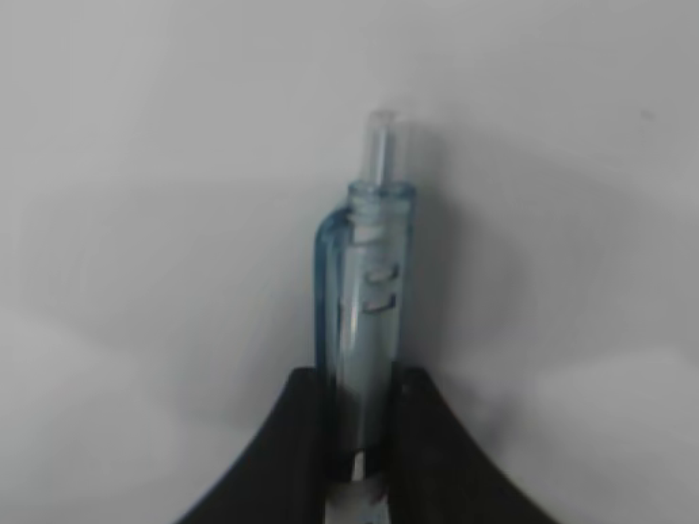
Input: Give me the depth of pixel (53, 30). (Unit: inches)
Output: Approximately 4.3 in.
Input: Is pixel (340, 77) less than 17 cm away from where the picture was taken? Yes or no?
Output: Yes.
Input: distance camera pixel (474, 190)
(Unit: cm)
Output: Approximately 10.6 cm.
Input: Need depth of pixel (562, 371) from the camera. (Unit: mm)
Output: Approximately 113 mm.
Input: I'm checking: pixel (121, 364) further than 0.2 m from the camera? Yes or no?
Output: No.
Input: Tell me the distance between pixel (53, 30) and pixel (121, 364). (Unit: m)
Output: Approximately 0.059 m.
